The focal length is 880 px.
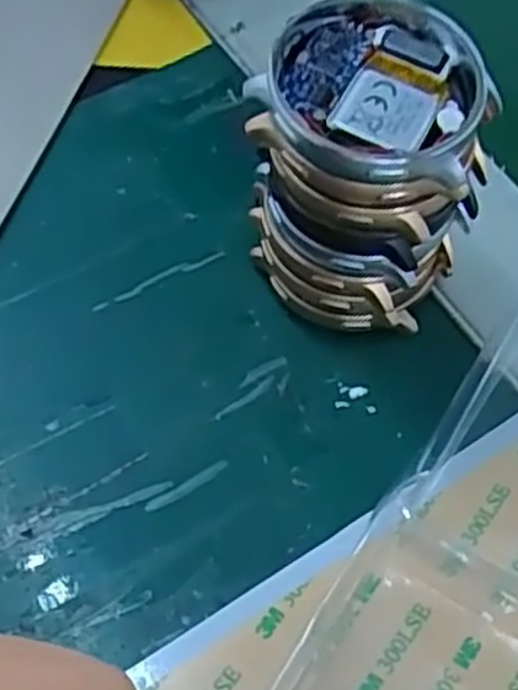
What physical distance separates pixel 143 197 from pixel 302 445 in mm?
90

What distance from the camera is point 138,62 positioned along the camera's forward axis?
296mm

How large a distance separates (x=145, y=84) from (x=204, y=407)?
0.12 m

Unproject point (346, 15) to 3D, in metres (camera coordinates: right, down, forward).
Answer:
(0.019, -0.069, 0.202)

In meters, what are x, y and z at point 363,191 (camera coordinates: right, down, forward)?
(0.022, -0.031, 0.187)

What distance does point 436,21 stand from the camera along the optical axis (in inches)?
7.88

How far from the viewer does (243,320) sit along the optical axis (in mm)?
235

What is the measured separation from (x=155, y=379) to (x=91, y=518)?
4.1cm

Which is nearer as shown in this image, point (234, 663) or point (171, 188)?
point (234, 663)

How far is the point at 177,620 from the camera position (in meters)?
0.19

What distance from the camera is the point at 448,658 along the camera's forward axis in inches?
7.20

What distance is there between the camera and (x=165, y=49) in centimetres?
29.6

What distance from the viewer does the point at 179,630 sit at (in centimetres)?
18.9

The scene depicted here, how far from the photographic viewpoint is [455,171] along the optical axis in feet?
0.62

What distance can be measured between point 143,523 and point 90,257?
3.14 inches

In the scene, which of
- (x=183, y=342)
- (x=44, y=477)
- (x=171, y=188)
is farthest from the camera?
(x=171, y=188)

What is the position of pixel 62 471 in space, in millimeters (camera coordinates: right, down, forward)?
(-48, 31, 214)

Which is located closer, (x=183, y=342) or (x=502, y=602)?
(x=502, y=602)

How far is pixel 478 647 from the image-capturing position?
184 mm

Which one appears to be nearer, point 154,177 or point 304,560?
point 304,560

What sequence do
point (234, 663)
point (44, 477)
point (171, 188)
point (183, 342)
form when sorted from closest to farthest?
point (234, 663), point (44, 477), point (183, 342), point (171, 188)

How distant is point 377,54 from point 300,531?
4.11 inches

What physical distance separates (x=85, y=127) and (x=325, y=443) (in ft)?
0.42
